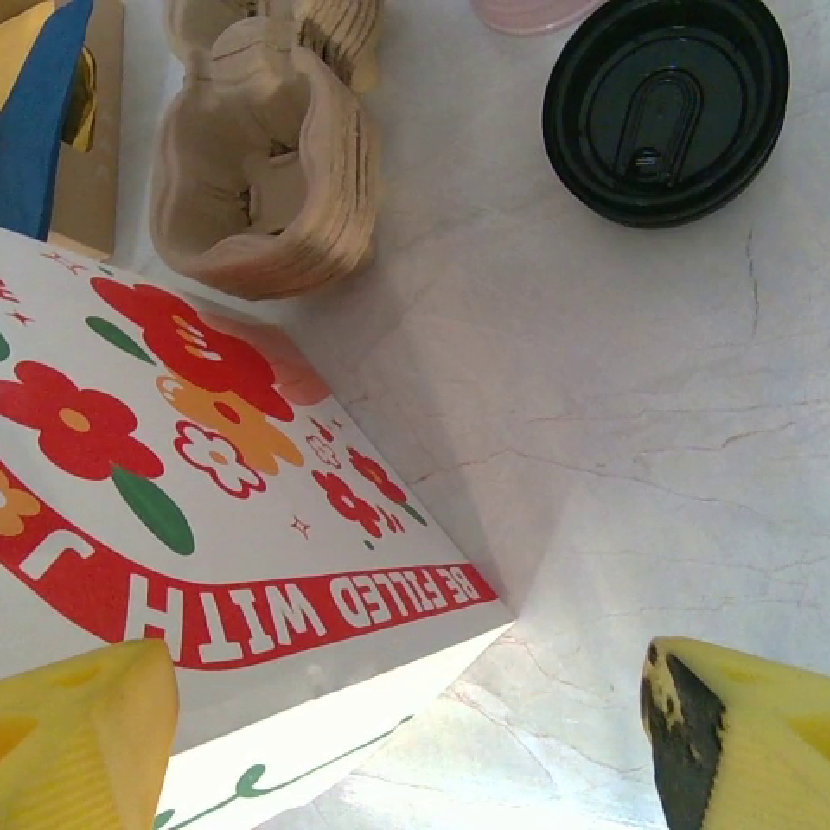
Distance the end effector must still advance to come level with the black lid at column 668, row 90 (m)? 0.24 m
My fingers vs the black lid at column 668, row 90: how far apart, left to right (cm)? right 11 cm
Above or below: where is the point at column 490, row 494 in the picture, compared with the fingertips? above
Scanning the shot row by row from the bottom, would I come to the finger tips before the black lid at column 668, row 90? yes
